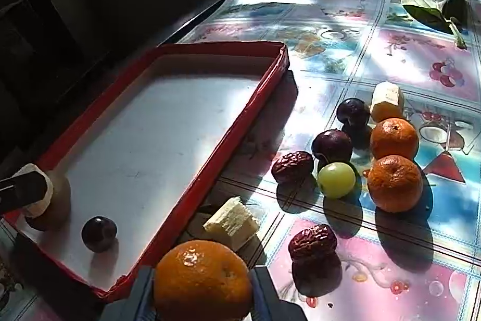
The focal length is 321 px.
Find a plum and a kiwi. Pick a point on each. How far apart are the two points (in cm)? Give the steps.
Plum: pixel (99, 234), depth ~ 22.7 cm
Kiwi: pixel (56, 199), depth ~ 26.4 cm
Gap in the image plane ~ 5.8 cm
Depth gap = 26.4 - 22.7 = 3.7 cm
Total distance = sqrt(gap in the image plane**2 + depth gap**2) = sqrt(5.8**2 + 3.7**2) = 6.9 cm
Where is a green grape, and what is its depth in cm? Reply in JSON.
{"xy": [336, 179], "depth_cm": 19.3}
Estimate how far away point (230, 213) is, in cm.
19.4
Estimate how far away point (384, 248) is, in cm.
17.0
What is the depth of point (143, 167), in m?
0.290
